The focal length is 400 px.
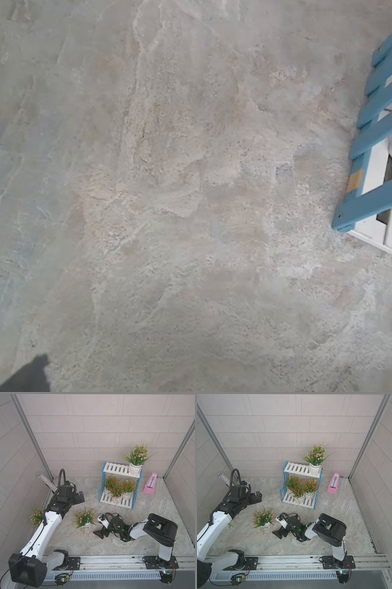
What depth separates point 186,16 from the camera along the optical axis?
1.258 ft

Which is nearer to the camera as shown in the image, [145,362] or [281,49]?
[145,362]

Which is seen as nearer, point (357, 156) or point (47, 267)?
point (47, 267)

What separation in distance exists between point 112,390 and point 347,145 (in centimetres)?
27.8

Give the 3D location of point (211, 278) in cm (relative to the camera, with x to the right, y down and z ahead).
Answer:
(1.4, 6.0, 33.0)

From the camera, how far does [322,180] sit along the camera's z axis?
363 millimetres

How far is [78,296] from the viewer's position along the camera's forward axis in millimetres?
315

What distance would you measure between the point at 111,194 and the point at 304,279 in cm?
17.4

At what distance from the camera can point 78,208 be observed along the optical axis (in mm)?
328

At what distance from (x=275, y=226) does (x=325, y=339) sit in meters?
0.09

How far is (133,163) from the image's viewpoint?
0.34 m

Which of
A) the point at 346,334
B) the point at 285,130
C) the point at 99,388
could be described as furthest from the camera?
the point at 285,130

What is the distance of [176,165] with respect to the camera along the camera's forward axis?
0.35 m

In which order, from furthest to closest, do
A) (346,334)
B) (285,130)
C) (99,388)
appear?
(285,130), (346,334), (99,388)

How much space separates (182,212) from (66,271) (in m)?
0.10

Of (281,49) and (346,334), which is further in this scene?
(281,49)

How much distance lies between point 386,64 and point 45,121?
32.1 cm

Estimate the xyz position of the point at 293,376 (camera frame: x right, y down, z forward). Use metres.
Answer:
(0.078, 0.130, 0.321)

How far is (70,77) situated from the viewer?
1.154 feet

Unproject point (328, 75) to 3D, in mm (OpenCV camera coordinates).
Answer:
(140, -119, 392)

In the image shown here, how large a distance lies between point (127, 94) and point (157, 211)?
0.334ft

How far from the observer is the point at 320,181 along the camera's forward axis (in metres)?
0.36

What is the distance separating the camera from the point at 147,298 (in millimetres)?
320
